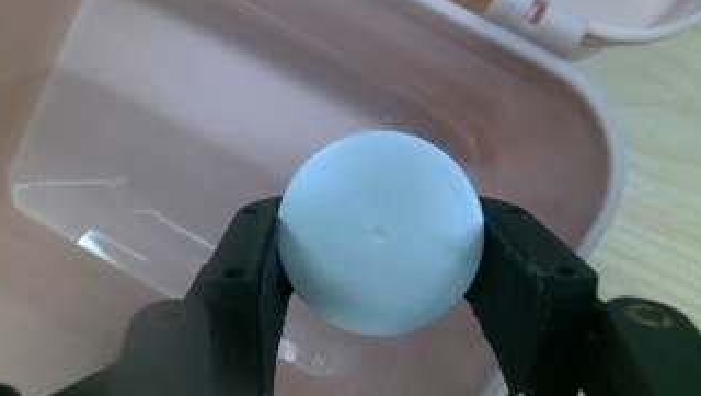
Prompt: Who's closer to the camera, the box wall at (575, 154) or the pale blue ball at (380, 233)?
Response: pale blue ball

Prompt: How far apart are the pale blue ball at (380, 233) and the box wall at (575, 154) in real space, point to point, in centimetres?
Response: 6.5

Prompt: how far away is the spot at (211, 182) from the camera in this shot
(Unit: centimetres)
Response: 23.6

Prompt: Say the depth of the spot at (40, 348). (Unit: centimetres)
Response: 16.6

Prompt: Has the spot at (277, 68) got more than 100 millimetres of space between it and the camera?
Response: Yes.

